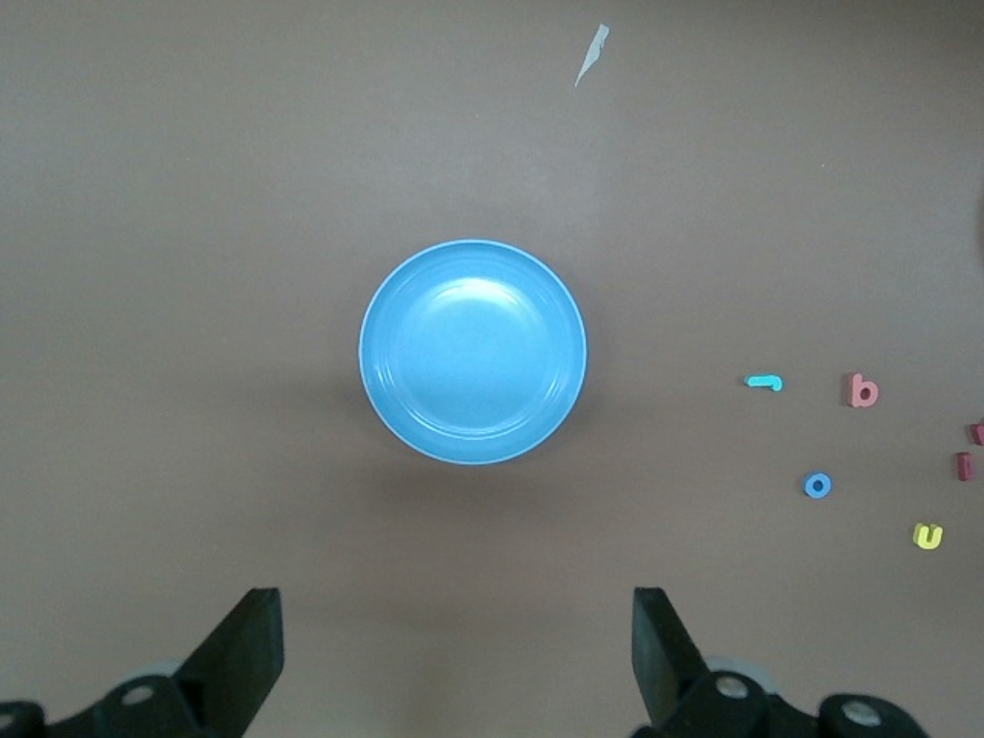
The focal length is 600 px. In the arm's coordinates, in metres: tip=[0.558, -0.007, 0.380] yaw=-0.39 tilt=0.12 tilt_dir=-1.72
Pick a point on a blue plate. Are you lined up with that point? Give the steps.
Blue plate: pixel (472, 345)
Going straight down, the gripper lands at: (473, 360)
Error right in the image: about 0.000 m
Error up in the image: about 0.014 m
Image right, in the arm's axes = (cos(yaw), sin(yaw)) = (cos(-0.39), sin(-0.39)) = (0.925, -0.380)
Image up, in the arm's axes = (-sin(yaw), cos(yaw)) = (0.380, 0.925)
Move = error right * image right + error up * image up = 0.000 * (0.925, -0.380) + 0.014 * (0.380, 0.925) = (0.005, 0.013) m
Target = tip + move = (0.558, -0.007) + (0.005, 0.013) = (0.563, 0.006) m
Distance to move = sqrt(0.005^2 + 0.013^2) = 0.014 m
Lined up (within 0.02 m)? 0.014 < 0.02, so yes
